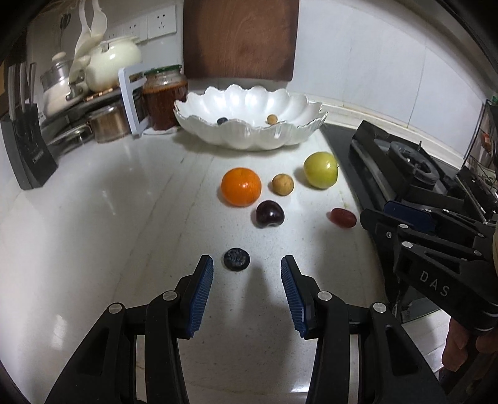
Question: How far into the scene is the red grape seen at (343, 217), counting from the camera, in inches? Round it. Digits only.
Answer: 8

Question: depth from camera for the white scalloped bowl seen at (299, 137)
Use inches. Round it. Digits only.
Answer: 11

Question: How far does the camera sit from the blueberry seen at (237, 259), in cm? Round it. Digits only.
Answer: 16

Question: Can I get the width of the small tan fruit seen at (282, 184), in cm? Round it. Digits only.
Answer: 3

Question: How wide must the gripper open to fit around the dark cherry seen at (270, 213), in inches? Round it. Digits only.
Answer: 1

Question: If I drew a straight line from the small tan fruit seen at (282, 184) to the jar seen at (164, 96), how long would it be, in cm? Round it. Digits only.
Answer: 30

